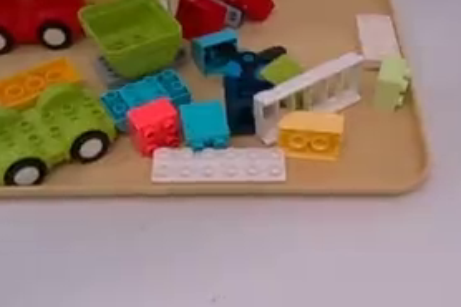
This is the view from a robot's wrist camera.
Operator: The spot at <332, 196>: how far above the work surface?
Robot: Roughly 0 inches
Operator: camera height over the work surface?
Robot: Roughly 15 inches
